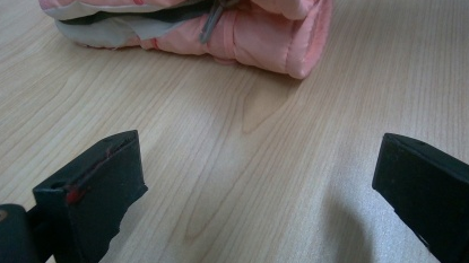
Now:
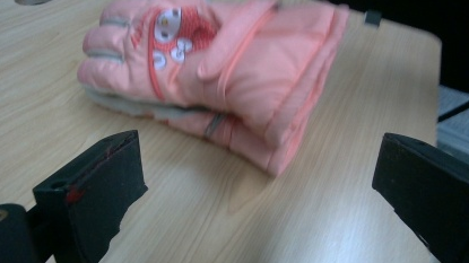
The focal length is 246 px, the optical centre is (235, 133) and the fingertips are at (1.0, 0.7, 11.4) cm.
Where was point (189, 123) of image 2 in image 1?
[181, 36]
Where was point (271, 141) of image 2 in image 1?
[286, 11]
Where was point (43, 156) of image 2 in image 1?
[20, 104]
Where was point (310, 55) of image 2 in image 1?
out of view
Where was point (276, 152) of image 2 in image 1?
[296, 35]
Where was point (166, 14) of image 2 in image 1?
out of view
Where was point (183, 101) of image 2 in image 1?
[166, 1]
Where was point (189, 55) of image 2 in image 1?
out of view
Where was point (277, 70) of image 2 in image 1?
out of view
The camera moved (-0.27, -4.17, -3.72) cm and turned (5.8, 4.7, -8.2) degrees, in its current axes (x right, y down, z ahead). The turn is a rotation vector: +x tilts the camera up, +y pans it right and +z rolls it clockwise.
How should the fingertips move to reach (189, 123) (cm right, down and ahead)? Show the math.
Match in image 1: (181, 36)
Lens distortion: small
Without the rotation = (181, 36) rotated by (-5.8, -4.7, 8.2) degrees = (174, 54)
Parallax in y = 54 - 123 = -69 px
Pixels from centre = 54 - 133 = -79 px
Depth = (focal length · move down - pixels from centre · move ahead) / parallax = (246 · (-4.17) - (-79) · (-3.72)) / (-69) = (-1025.82 - 293.88) / (-69) = -1319.7 / (-69) = 19.1 cm
Right of the camera = (x - centre x) · depth / focal length = (189 - 235) · 19.1 / 246 = -3.6 cm
Down from the camera = (y - centre y) · depth / focal length = (123 - 133) · 19.1 / 246 = -0.8 cm
From the fingertips = (right, down, depth) - fingertips = (-3.6, -0.8, 19.1) - (1.0, 0.7, 11.4) = (-4.6, -1.5, 7.7) cm
Between the fingers? no
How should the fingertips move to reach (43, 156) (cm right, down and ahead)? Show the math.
Match in image 1: (20, 104)
Lens distortion: small
Without the rotation = (20, 104) rotated by (-5.8, -4.7, 8.2) degrees = (-10, 94)
Parallax in y = 94 - 156 = -62 px
Pixels from centre = 94 - 133 = -39 px
Depth = (focal length · move down - pixels from centre · move ahead) / parallax = (246 · (-4.17) - (-39) · (-3.72)) / (-62) = (-1025.82 - 145.08) / (-62) = -1170.9 / (-62) = 18.9 cm
Right of the camera ≈ -14.9 cm
Down from the camera ≈ 1.8 cm
From the fingertips = (right, down, depth) - fingertips = (-14.9, 1.8, 18.9) - (1.0, 0.7, 11.4) = (-15.9, 1.1, 7.5) cm
Between the fingers? no
